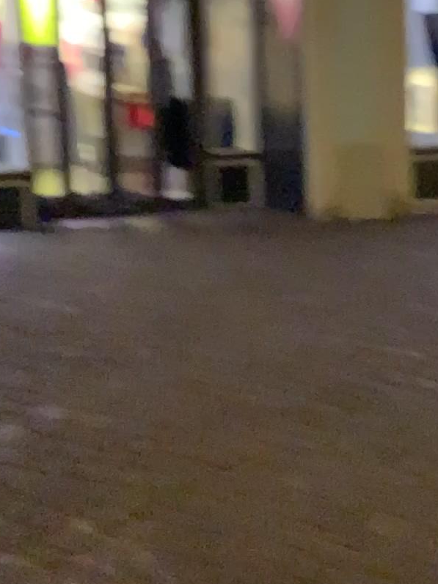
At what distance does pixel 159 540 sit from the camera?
276 cm

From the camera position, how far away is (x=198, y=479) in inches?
122

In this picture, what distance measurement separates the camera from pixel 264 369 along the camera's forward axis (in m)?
3.92

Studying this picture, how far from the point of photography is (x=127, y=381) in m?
3.78

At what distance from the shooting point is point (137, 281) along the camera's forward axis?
4.93 meters
